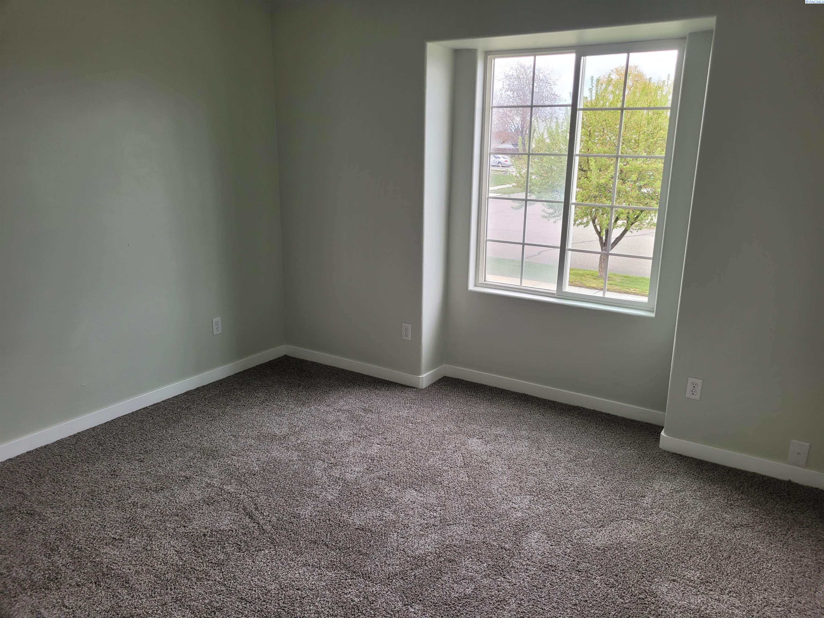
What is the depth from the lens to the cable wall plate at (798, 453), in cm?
305.3
